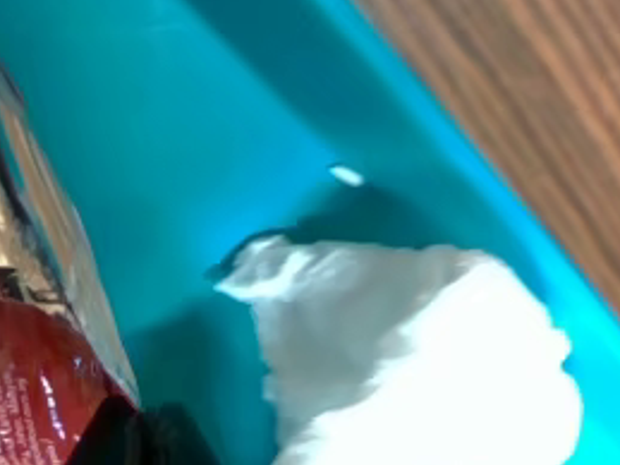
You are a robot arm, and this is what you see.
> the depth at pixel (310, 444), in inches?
4.8 inches
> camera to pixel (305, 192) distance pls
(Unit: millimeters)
136 millimeters
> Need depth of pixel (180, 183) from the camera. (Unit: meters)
0.126 meters
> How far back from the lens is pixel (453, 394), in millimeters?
130 millimeters
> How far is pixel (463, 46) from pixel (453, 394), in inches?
2.3 inches
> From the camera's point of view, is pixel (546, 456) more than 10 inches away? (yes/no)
No
